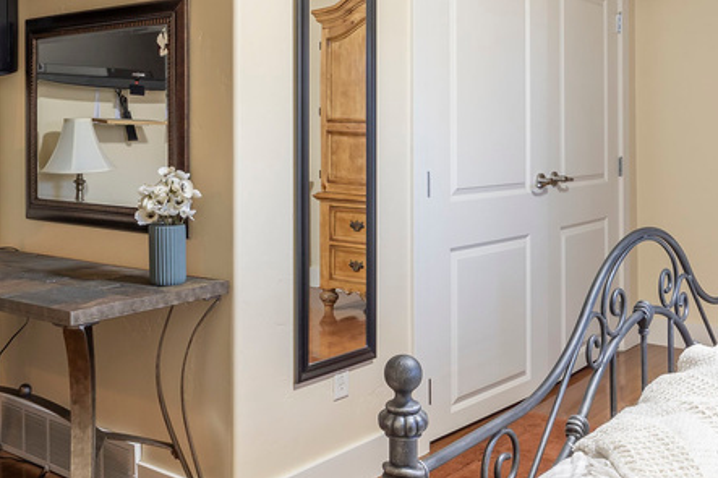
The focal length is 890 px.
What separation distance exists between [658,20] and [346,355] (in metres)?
2.86

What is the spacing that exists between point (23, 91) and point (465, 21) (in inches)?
66.4

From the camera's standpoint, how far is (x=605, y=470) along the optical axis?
118 cm

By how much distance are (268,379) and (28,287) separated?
0.74m

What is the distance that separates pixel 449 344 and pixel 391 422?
7.13 feet

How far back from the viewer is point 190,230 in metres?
2.64

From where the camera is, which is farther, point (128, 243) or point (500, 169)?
point (500, 169)

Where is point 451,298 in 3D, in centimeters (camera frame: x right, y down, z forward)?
(34, 21, 341)

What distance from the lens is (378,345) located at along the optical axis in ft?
9.98

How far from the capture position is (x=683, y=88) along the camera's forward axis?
15.3 ft

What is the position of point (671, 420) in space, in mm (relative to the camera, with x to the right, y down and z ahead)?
(406, 231, 1235)

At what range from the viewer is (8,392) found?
2855 mm

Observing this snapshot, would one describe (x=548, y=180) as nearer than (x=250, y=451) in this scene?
No

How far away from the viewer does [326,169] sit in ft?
9.19

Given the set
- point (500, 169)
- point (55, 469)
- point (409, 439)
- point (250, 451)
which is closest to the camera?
point (409, 439)

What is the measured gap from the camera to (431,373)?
3.33 m

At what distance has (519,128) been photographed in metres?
3.79

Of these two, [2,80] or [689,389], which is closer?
[689,389]

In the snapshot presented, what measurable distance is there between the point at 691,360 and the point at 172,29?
1734mm

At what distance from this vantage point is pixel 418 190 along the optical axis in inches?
125

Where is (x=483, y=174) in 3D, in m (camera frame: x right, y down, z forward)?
(0.49, -0.27, 3.56)

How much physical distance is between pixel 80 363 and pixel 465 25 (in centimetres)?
196

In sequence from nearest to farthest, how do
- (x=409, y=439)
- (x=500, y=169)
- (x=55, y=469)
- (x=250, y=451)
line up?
(x=409, y=439)
(x=250, y=451)
(x=55, y=469)
(x=500, y=169)
